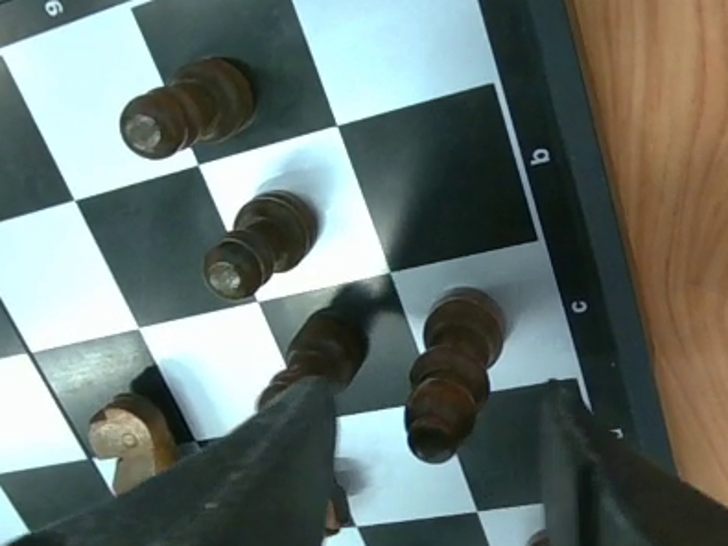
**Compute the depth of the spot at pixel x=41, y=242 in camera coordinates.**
Depth: 187 millimeters.

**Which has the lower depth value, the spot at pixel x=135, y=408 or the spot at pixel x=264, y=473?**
the spot at pixel x=264, y=473

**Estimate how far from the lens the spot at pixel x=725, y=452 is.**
Estimated at 177 millimeters.

